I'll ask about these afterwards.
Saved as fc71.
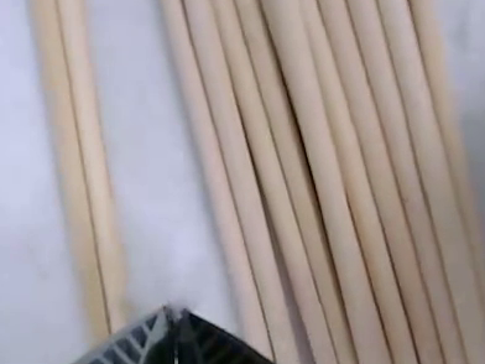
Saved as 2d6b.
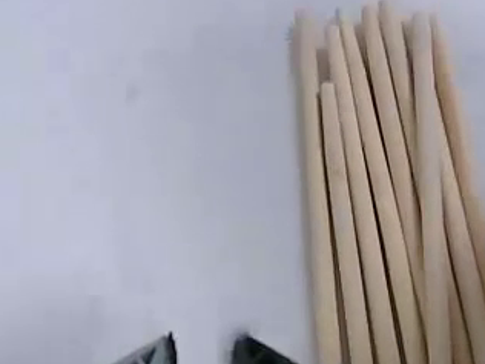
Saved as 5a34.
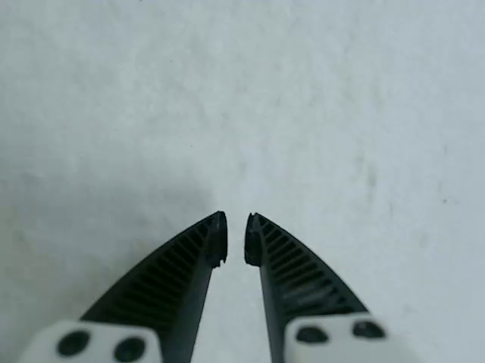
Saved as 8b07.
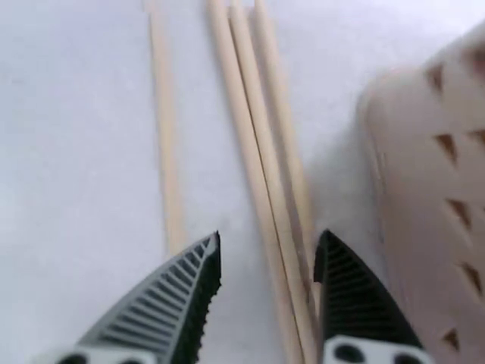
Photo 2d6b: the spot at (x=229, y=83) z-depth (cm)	22.4
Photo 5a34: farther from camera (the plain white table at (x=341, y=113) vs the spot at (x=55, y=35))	plain white table at (x=341, y=113)
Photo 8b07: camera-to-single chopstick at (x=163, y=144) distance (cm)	13.6
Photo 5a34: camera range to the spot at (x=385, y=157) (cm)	22.5
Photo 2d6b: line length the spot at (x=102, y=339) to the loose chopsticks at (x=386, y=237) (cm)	8.5
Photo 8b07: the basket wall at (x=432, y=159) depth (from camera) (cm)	9.2
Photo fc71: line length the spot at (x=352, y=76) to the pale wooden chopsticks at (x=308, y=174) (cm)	2.4
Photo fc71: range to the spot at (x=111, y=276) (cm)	13.8
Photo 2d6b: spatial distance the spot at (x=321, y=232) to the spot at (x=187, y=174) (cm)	4.5
